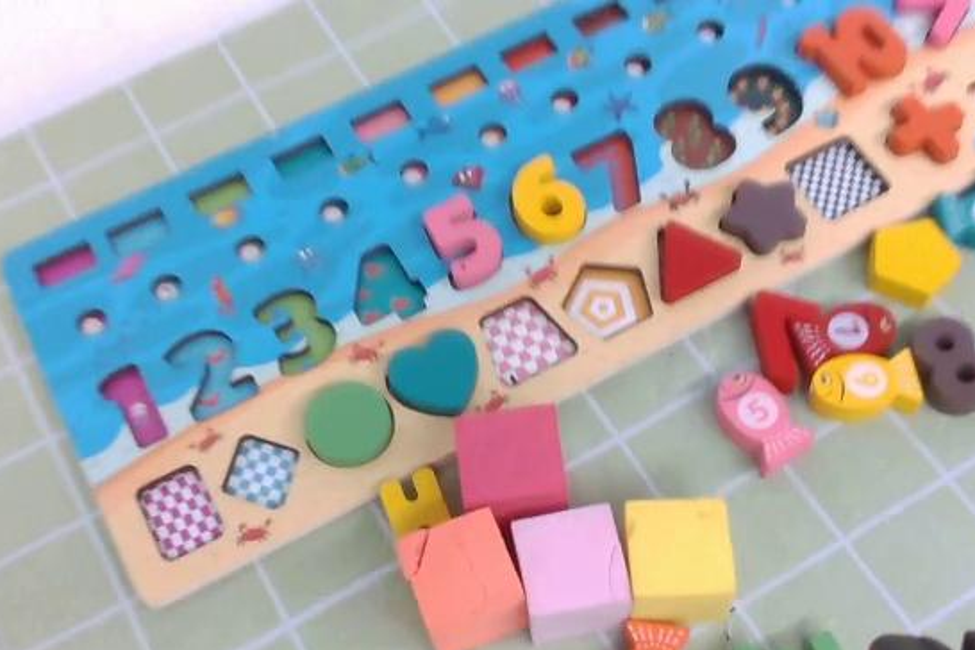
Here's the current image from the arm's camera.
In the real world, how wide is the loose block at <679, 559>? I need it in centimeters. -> 3.7 centimeters
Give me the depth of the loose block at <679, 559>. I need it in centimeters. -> 37.6 centimeters
